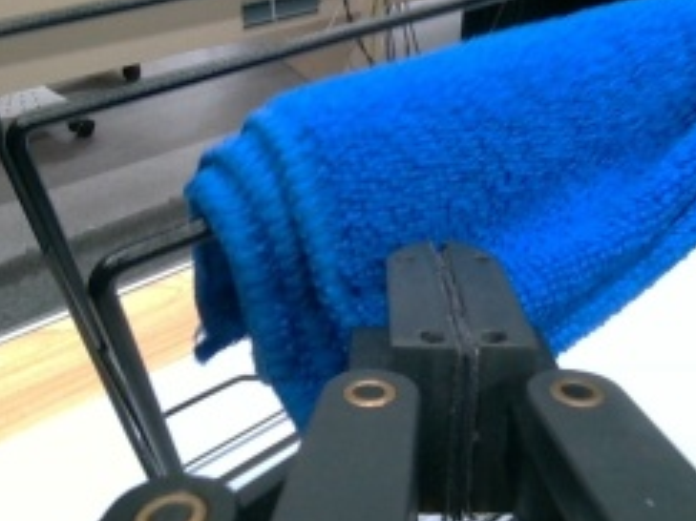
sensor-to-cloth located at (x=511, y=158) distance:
12.4 cm
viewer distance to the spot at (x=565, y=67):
13.2 cm
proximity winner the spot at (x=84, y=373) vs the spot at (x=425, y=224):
the spot at (x=425, y=224)
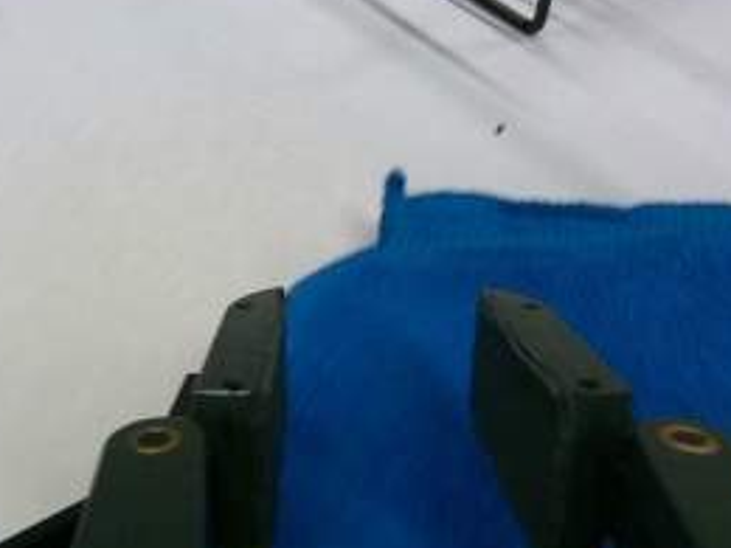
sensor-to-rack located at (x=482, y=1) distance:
22.1 cm
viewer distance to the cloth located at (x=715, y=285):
15.7 cm
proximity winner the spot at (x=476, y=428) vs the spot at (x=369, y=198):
the spot at (x=476, y=428)
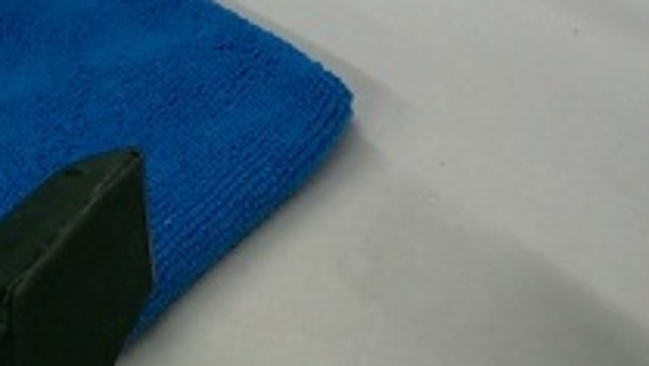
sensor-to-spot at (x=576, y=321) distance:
13.4 cm
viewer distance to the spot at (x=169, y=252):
15.6 cm
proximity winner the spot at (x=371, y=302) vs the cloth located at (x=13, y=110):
the spot at (x=371, y=302)
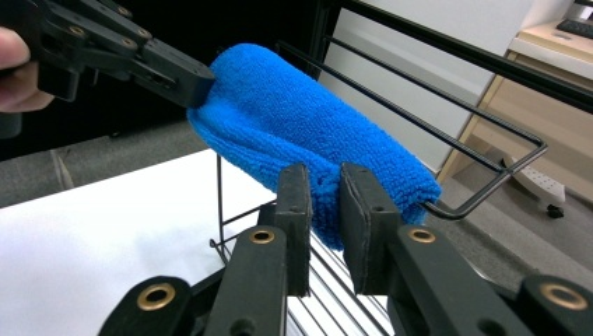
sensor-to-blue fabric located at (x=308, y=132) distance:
15.1 cm
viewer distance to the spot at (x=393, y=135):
157.2 cm
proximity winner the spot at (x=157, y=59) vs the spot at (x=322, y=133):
the spot at (x=322, y=133)
